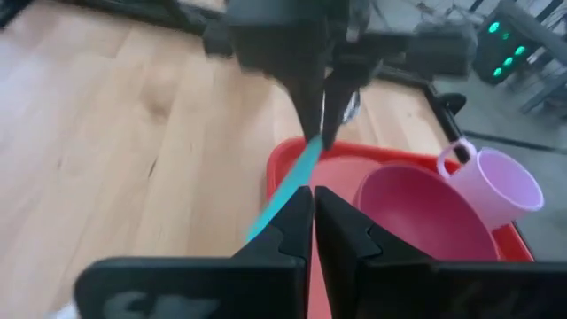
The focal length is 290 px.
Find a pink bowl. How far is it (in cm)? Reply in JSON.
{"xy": [404, 196], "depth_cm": 33.2}
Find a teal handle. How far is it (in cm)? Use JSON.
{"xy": [306, 165], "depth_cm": 22.2}
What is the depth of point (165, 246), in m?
0.27
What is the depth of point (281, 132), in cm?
41.4
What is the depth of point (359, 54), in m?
0.20
